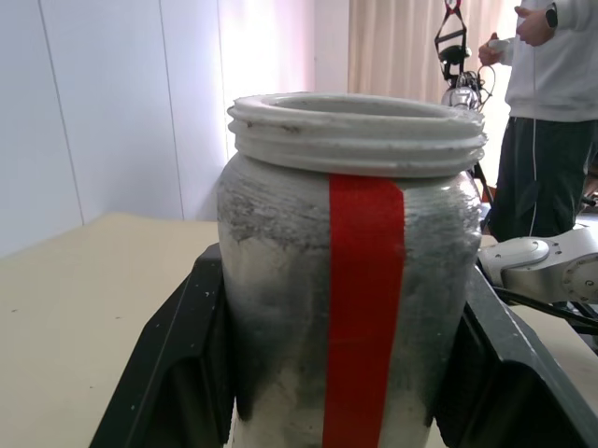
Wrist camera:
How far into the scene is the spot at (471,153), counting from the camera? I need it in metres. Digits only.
0.061
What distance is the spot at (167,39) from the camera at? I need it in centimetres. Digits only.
91.3
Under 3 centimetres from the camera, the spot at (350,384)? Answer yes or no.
No
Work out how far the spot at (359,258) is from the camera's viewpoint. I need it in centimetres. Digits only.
5.5
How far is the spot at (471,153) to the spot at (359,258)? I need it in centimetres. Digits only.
2.7
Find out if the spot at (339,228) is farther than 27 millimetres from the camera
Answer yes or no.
Yes
